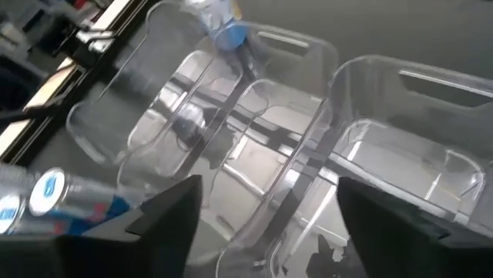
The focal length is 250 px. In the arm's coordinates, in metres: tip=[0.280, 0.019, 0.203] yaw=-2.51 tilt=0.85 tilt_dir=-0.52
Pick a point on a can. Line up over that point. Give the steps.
Can: pixel (72, 197)
Spot straight below the gripper: (332, 221)
Offset right in the picture ≈ -0.277 m
Offset up in the picture ≈ 0.025 m
Picture right, in the arm's axes = (cos(yaw), sin(yaw)) = (cos(-2.51), sin(-2.51)) = (-0.807, -0.590)
Picture up, in the arm's axes = (-sin(yaw), cos(yaw)) = (0.590, -0.807)
Move = offset right * picture right + offset up * picture up = -0.277 * (-0.807, -0.590) + 0.025 * (0.590, -0.807) = (0.238, 0.143) m
Goal = tip + move = (0.280, 0.019) + (0.238, 0.143) = (0.518, 0.162) m
Length of the move = sqrt(0.238^2 + 0.143^2) = 0.278 m
Lined up to begin with (within 0.02 m)? 0.278 >= 0.02, so no
